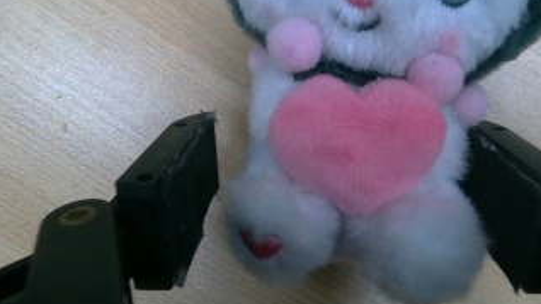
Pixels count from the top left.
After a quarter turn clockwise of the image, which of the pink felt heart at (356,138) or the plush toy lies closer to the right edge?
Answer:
the plush toy
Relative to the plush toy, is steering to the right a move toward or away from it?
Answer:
toward
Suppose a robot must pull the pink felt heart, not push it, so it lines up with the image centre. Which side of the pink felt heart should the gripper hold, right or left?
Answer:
left
